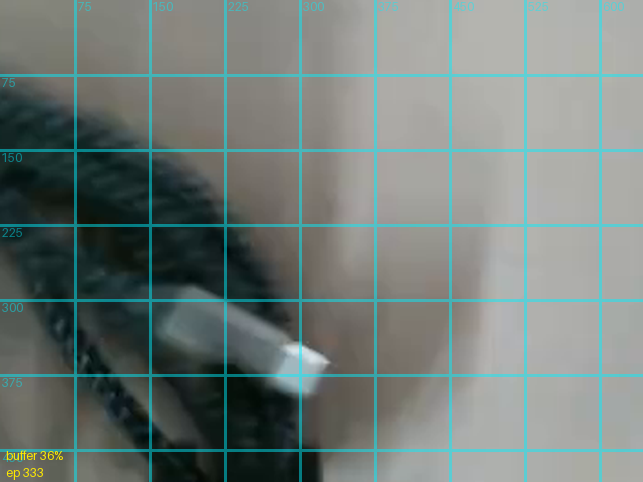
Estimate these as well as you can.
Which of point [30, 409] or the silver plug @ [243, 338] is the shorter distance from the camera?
silver plug @ [243, 338]
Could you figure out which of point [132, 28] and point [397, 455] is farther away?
point [397, 455]
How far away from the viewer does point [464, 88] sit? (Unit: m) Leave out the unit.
0.137
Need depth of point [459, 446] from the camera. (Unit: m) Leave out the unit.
0.152
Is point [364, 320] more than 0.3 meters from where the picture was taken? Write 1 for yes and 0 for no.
0
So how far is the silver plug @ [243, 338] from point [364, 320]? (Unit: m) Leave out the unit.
0.035
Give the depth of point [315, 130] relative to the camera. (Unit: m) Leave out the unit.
0.137
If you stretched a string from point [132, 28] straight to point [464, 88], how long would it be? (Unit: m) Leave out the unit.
0.064
